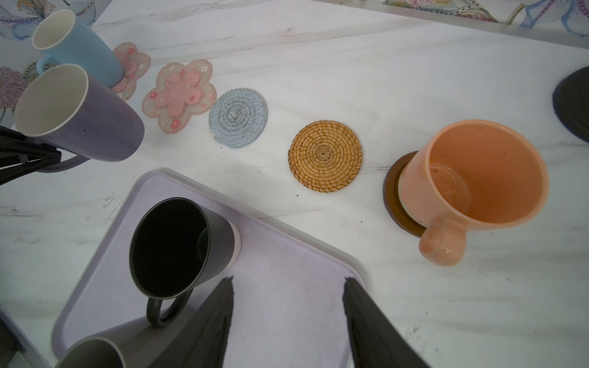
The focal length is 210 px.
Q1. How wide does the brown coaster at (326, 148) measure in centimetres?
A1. about 10.6 cm

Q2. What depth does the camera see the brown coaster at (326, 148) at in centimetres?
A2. about 30.9 cm

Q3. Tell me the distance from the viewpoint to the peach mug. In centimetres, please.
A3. about 23.7 cm

